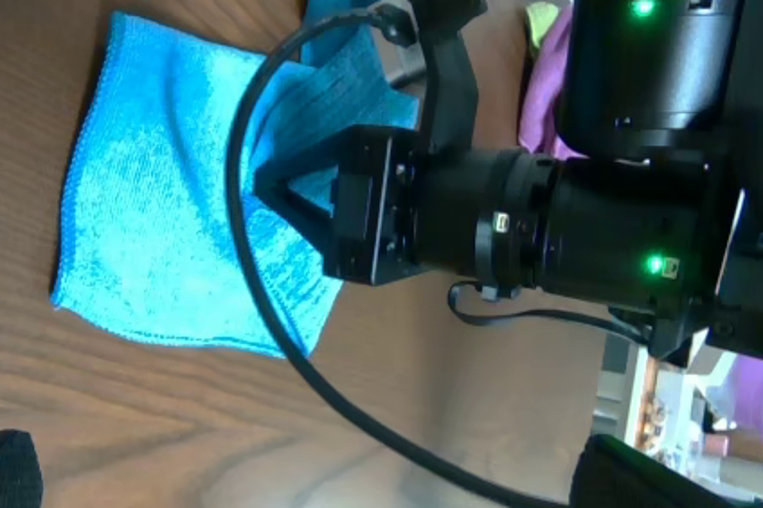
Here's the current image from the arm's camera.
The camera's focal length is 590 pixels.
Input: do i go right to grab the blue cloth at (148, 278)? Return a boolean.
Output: false
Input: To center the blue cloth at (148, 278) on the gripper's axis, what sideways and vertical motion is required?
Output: left 2.8 inches / down 2.4 inches
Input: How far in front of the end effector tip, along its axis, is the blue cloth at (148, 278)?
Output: 6.9 inches
